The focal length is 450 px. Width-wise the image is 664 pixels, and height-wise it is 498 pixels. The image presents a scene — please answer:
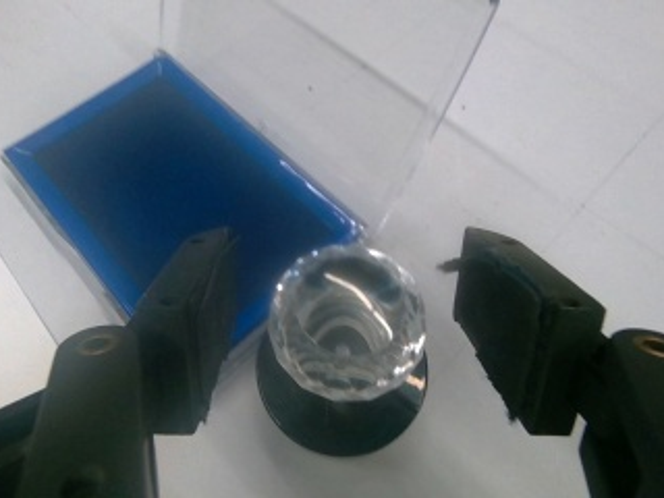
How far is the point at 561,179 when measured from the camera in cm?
19.7

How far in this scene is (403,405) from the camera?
13.7 cm

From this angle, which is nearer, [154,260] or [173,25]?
[154,260]

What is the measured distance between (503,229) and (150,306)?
151 mm

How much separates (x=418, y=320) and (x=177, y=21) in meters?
0.23

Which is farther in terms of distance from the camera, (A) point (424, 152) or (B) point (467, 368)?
(A) point (424, 152)

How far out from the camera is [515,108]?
21.5 cm

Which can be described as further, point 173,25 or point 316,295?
point 173,25

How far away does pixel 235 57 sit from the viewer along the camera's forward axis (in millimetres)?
230

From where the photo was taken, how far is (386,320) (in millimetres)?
96

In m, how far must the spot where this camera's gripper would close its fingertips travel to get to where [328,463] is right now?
0.07

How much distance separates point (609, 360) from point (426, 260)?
0.11 m

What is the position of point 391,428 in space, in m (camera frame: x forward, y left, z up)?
(0.138, -0.018, -0.055)

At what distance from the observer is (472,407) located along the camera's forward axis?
154 mm

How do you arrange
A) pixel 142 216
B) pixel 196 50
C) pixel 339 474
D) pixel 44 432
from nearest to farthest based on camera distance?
pixel 44 432, pixel 339 474, pixel 142 216, pixel 196 50

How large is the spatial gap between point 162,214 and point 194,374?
0.11m

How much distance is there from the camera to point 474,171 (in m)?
0.20

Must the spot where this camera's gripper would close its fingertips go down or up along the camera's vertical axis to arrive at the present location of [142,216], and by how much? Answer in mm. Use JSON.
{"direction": "up", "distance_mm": 19}

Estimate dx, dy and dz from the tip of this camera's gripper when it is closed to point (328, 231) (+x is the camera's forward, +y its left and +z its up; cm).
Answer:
(5.5, 0.5, 1.3)

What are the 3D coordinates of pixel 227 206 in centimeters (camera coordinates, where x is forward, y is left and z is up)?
(17.3, 4.1, 1.6)

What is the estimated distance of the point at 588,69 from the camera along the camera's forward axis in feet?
0.74

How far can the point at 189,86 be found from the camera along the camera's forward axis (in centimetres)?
19.9

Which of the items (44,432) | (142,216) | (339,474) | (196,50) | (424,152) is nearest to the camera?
(44,432)

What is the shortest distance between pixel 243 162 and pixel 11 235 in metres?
0.10

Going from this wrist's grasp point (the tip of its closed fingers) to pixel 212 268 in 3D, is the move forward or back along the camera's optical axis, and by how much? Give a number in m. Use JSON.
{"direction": "back", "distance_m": 0.026}

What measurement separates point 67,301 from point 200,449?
0.08m

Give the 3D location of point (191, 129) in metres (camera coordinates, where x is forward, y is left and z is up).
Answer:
(0.191, 0.060, 0.051)
